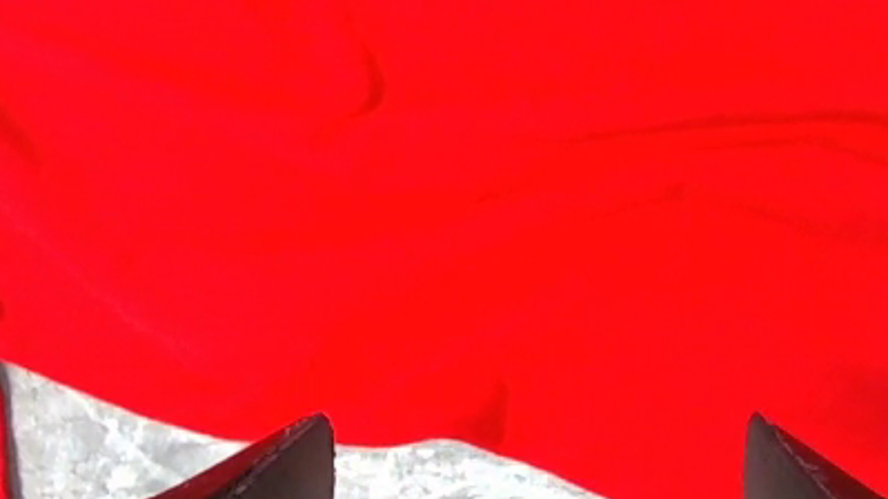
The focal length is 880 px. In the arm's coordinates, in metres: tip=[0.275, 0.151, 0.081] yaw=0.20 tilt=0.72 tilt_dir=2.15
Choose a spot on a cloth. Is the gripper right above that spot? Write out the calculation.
Cloth: pixel (564, 137)
Where the gripper would land: (634, 348)
Gap right in the picture ~ -0.017 m
Gap up in the picture ~ 0.050 m
Picture right, in the arm's axes = (cos(yaw), sin(yaw)) = (cos(0.20), sin(0.20)) = (0.980, 0.199)
Picture up, in the arm's axes = (-sin(yaw), cos(yaw)) = (-0.199, 0.980)
Move = gap right * picture right + gap up * picture up = -0.017 * (0.980, 0.199) + 0.050 * (-0.199, 0.980) = (-0.027, 0.046) m
New position = tip + move = (0.275, 0.151) + (-0.027, 0.046) = (0.248, 0.197) m
Distance to move = sqrt((-0.027)**2 + 0.046**2) = 0.053 m
Lined up (within 0.02 m)? 0.053 >= 0.02, so no
